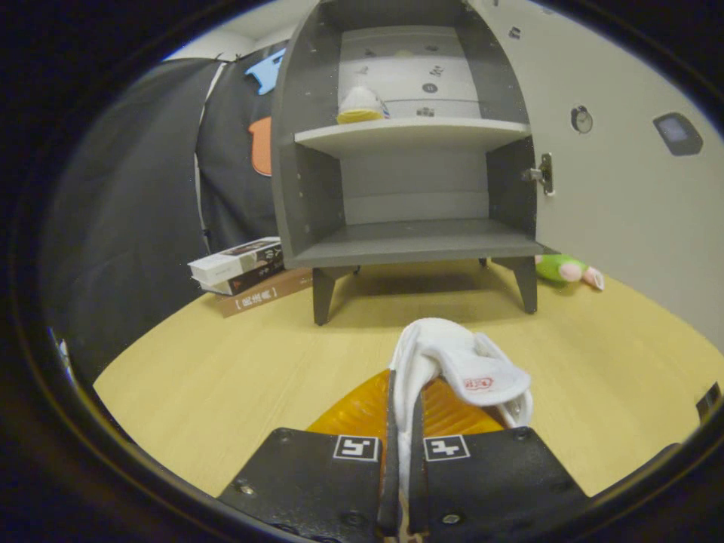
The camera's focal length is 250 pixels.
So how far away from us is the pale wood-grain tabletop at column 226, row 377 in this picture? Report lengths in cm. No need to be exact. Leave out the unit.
27

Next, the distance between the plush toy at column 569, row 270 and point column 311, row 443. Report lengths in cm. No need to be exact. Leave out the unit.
51

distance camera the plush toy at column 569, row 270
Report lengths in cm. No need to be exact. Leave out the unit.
35

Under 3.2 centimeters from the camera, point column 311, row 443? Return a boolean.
false

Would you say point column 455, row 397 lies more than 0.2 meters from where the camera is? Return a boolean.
false

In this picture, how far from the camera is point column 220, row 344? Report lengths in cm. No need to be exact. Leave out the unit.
34

